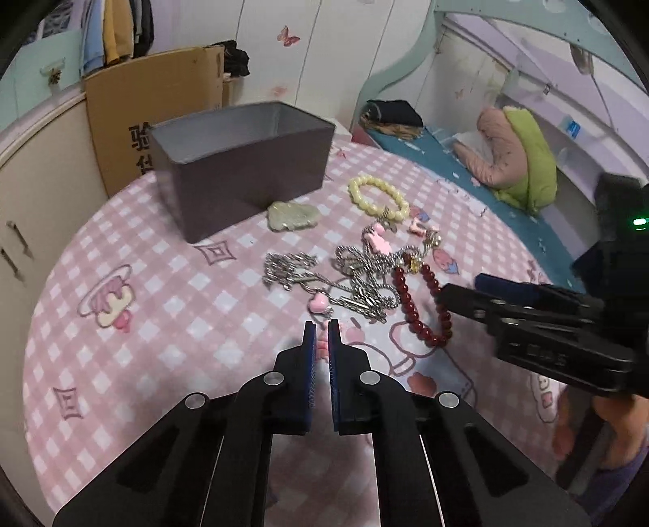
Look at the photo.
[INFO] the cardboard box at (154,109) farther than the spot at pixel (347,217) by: 0.292 m
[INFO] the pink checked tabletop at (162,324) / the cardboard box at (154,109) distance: 0.762 m
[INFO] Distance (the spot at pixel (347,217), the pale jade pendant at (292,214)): 0.052 m
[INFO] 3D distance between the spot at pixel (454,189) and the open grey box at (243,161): 0.304 m
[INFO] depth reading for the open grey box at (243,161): 0.153 m
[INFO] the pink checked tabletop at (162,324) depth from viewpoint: 0.128 m
